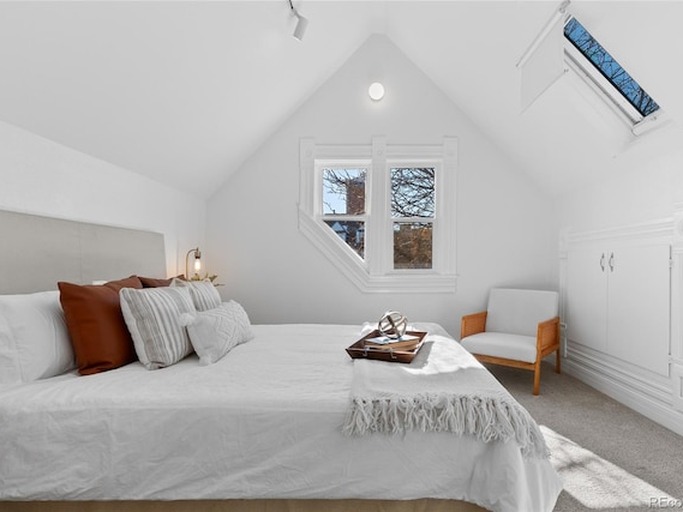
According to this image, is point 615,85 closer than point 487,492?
No

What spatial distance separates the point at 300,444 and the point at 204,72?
235cm

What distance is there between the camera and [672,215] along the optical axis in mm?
2581

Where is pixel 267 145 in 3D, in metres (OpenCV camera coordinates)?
(-0.79, -1.17, 4.18)

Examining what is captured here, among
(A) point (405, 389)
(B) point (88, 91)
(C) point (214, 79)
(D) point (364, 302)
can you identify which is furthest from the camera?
(D) point (364, 302)

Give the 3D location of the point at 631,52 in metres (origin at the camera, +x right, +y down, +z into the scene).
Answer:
(1.71, -1.20, 2.32)

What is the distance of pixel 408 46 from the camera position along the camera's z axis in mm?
3927

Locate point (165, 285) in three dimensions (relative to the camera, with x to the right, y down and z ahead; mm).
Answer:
(-1106, 188, 2476)

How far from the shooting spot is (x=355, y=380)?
162 centimetres

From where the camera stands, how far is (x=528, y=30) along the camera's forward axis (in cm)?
280

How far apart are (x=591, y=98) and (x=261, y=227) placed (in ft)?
10.2

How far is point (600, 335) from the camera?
331 cm

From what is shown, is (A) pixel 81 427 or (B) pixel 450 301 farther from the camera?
(B) pixel 450 301

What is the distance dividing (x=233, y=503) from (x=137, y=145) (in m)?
2.30

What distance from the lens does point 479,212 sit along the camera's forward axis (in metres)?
4.15

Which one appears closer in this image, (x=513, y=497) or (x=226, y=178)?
(x=513, y=497)

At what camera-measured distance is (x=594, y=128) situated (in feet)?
9.87

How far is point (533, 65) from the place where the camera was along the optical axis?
2.95m

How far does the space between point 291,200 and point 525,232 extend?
248 centimetres

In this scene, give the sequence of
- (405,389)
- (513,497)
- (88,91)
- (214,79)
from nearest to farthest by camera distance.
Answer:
(513,497) → (405,389) → (88,91) → (214,79)

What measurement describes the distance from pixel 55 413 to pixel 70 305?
1.67ft

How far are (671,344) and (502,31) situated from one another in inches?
98.1

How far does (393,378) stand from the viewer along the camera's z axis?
1.65 m
